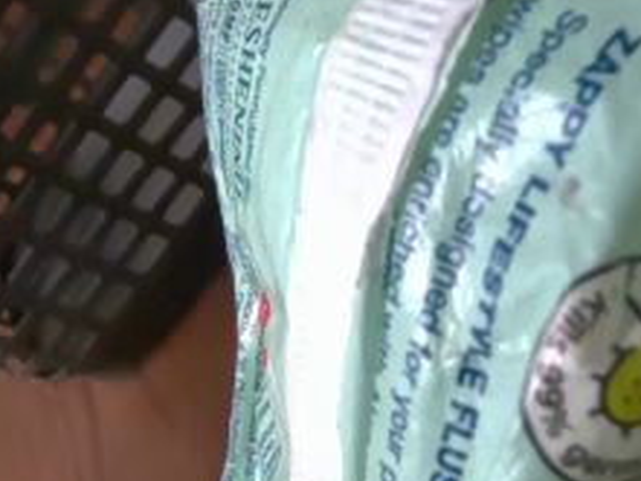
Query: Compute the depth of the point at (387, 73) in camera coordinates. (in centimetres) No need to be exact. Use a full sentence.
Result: The range from the camera to the point at (387, 73) is 7 centimetres.
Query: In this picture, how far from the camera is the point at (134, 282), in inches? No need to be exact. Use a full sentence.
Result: The depth of the point at (134, 282) is 22 inches.
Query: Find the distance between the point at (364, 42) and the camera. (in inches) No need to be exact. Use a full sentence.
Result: The camera is separated from the point at (364, 42) by 3 inches.
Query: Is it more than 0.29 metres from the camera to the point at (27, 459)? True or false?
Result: True
